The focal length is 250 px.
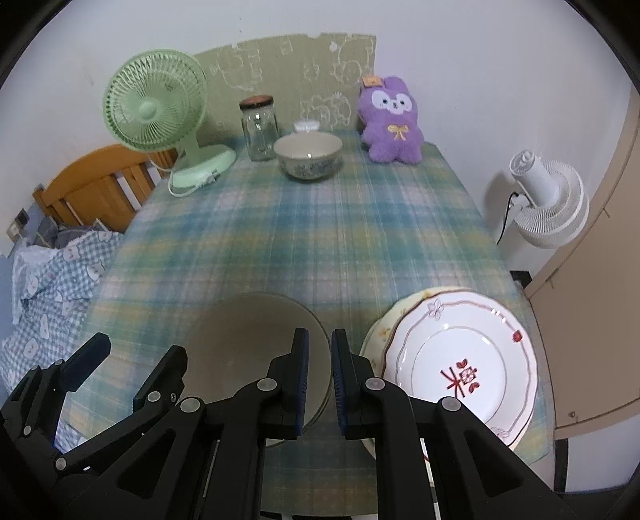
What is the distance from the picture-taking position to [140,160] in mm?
552

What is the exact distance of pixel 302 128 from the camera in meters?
0.442

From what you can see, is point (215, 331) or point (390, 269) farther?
point (390, 269)

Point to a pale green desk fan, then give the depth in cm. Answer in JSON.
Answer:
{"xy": [160, 116], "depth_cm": 29.4}

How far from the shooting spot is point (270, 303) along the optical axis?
0.196m

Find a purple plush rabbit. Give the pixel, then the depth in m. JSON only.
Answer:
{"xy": [392, 124], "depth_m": 0.423}

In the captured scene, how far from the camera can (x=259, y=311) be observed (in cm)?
19.9

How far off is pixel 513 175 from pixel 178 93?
77.0cm

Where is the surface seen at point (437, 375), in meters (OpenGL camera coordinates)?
(0.118, -0.100, -0.210)

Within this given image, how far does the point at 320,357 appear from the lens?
0.536ft

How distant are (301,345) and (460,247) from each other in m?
0.335

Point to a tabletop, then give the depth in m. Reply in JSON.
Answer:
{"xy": [360, 224], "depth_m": 0.369}

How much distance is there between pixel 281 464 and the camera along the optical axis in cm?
18.8

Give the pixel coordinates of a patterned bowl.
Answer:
(308, 156)

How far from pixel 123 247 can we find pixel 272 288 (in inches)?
13.31

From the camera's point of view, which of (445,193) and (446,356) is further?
(445,193)

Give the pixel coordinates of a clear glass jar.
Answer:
[260, 128]

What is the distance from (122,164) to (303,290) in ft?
2.494

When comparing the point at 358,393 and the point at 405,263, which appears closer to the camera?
the point at 358,393

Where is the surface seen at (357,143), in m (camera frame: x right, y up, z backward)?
(0.095, 0.313, -0.529)

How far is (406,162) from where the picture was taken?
18.48 inches

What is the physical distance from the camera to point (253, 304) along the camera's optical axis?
20.0cm
